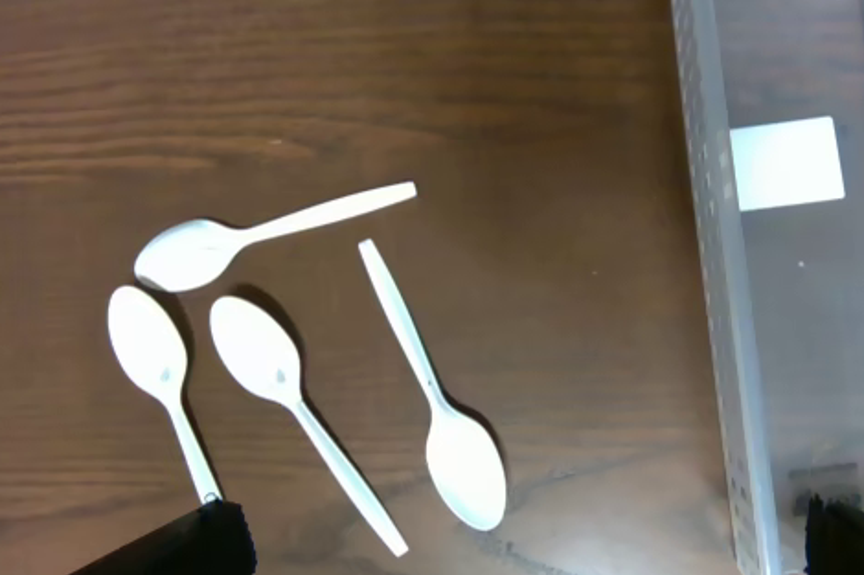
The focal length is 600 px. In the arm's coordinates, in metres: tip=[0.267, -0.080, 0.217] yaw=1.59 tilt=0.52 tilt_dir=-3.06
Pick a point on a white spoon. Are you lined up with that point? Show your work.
White spoon: at (146, 338)
Where the gripper would land: (534, 413)
Gap right in the image ≈ -0.215 m
Gap up in the image ≈ 0.038 m
Image right, in the arm's axes = (cos(yaw), sin(yaw)) = (cos(1.59), sin(1.59)) = (-0.019, 1.000)
Image up, in the arm's axes = (-sin(yaw), cos(yaw)) = (-1.000, -0.019)
Move = gap right × image right + gap up × image up = -0.215 × (-0.019, 1.000) + 0.038 × (-1.000, -0.019) = (-0.034, -0.216) m
Goal = tip + move = (0.267, -0.080) + (-0.034, -0.216) = (0.233, -0.296) m
Distance to move = √((-0.034)² + (-0.216)²) = 0.219 m
Lined up (within 0.02 m)? 0.219 ≥ 0.02, so no
